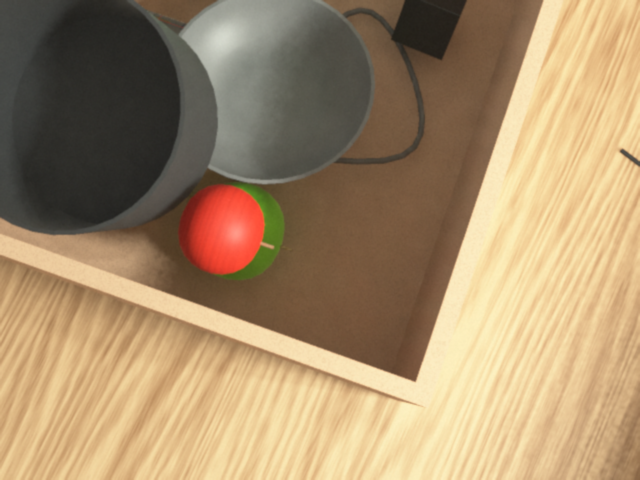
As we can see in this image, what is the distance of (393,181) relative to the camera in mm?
776

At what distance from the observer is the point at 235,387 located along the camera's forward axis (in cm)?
75.2

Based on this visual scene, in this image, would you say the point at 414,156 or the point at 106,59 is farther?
the point at 414,156

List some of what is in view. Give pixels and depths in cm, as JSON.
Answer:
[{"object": "bowl", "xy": [282, 85], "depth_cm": 73.5}]

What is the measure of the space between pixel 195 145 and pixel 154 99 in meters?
0.079

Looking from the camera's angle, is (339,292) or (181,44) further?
(339,292)

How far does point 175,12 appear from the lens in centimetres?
80.0

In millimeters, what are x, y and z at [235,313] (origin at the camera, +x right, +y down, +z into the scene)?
(-71, 62, 758)

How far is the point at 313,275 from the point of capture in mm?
764

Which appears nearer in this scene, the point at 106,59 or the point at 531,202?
the point at 106,59

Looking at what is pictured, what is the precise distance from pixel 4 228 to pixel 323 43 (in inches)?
12.36

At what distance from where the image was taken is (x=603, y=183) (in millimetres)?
780

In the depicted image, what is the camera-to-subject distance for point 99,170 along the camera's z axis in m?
0.683

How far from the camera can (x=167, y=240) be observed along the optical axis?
0.768m

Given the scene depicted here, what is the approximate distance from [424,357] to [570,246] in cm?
28.6

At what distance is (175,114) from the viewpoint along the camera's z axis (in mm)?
674

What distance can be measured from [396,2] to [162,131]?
26.0 cm

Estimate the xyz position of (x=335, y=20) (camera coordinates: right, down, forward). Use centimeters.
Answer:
(1.2, -17.6, 72.0)
